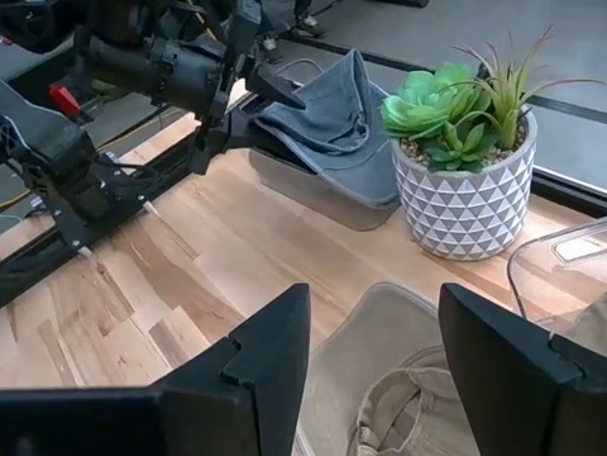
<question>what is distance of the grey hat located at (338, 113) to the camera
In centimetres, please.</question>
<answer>57.5</answer>
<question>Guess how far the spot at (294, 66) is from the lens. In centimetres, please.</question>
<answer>269.7</answer>
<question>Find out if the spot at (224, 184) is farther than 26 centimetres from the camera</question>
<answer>Yes</answer>
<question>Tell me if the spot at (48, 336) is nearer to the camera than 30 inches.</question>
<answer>Yes</answer>
